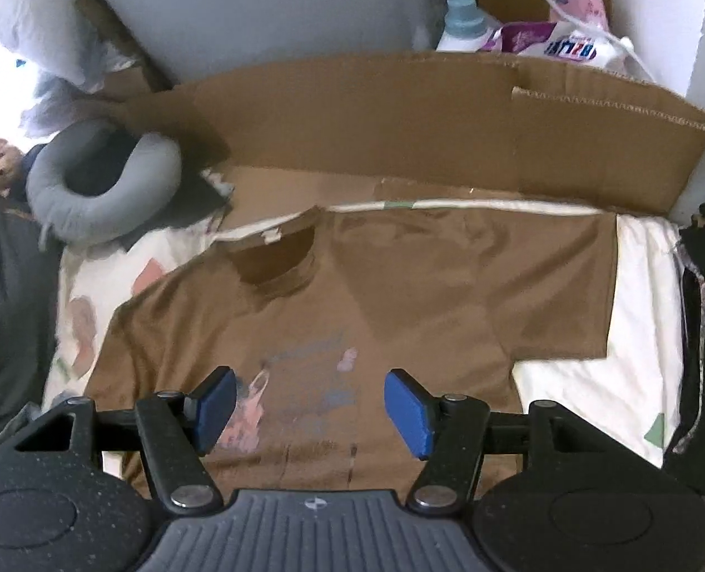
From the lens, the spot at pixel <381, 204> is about 61.0 cm away.
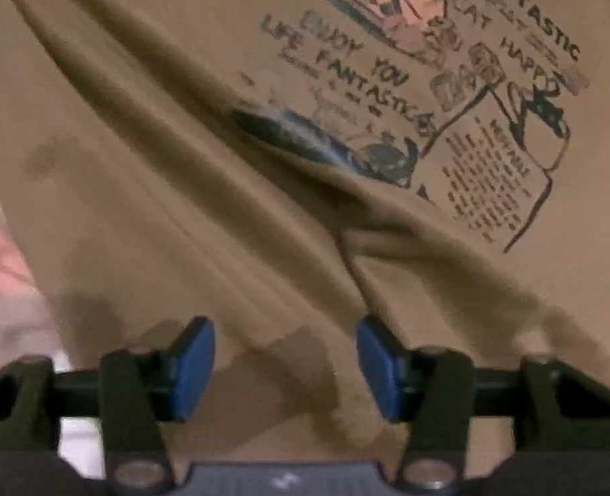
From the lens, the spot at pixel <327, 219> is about 21.3 cm away.
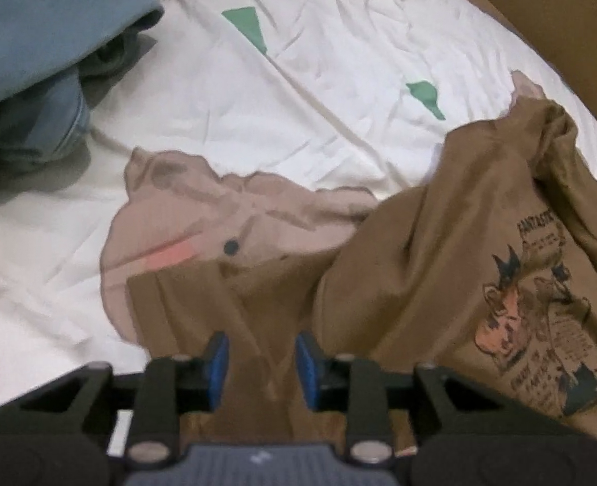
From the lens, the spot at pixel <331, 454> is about 5.7 cm away.
